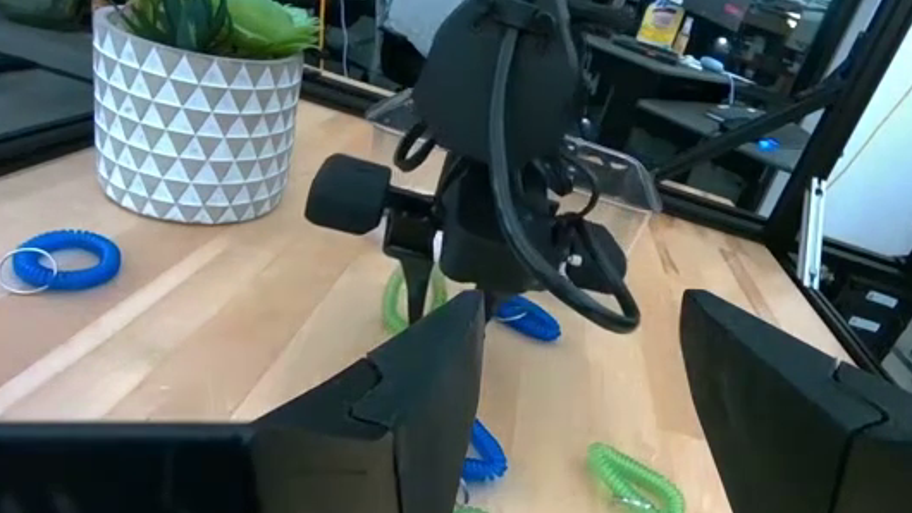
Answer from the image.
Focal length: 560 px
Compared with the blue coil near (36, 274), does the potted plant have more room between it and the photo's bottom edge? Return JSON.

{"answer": "yes"}

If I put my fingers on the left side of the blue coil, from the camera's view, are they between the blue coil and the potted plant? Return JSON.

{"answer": "no"}

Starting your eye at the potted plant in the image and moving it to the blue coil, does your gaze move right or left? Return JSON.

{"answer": "left"}

